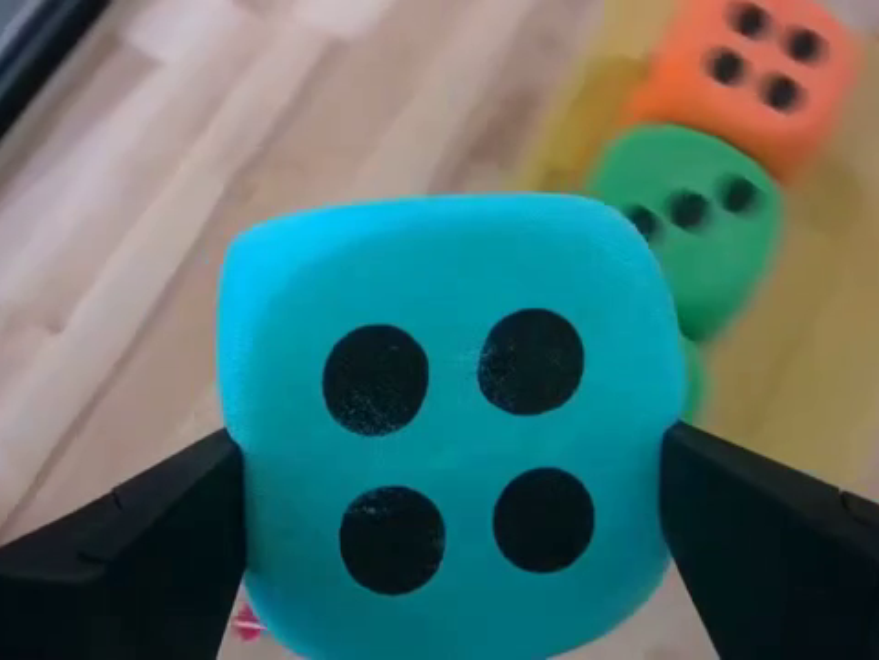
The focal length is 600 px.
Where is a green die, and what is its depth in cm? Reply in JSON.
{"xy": [689, 189], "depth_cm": 24.0}
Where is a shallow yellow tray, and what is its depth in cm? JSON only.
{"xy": [804, 363], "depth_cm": 31.2}
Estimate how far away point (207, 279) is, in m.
0.33
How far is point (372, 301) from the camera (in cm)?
9.1
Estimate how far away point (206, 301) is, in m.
0.32
